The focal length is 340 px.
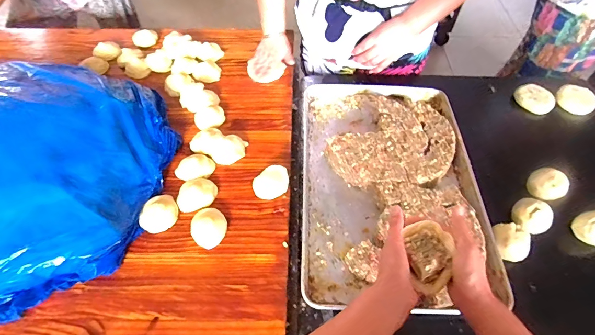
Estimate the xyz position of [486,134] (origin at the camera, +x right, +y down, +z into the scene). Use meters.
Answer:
(0.623, -0.108, 1.108)

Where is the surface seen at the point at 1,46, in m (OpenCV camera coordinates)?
(-0.978, -0.398, 1.109)

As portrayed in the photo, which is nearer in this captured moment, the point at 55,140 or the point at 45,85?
the point at 55,140

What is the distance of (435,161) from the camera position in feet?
2.654

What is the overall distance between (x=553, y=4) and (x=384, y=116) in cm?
73.1

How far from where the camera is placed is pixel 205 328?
23.98 inches

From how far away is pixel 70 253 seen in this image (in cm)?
63.2

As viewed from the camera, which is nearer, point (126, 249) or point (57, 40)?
point (126, 249)

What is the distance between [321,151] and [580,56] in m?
0.982

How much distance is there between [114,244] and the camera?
0.659m

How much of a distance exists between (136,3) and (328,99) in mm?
2187

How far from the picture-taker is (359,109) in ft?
3.160

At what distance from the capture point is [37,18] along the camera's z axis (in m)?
1.438

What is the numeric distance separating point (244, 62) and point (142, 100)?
341 millimetres

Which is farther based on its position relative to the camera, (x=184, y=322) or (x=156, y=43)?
(x=156, y=43)

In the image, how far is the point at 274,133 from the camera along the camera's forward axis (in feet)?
2.928

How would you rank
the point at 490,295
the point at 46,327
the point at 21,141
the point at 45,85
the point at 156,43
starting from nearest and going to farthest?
the point at 490,295
the point at 46,327
the point at 21,141
the point at 45,85
the point at 156,43

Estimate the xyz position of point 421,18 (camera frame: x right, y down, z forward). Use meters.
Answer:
(0.289, -0.348, 0.785)

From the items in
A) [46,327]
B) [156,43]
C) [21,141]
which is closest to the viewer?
[46,327]

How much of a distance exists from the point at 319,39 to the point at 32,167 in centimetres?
78.1

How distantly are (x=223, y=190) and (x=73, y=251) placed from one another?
30.8 centimetres

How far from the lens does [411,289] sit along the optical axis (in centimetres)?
43.5

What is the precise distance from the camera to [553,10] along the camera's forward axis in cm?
107.4
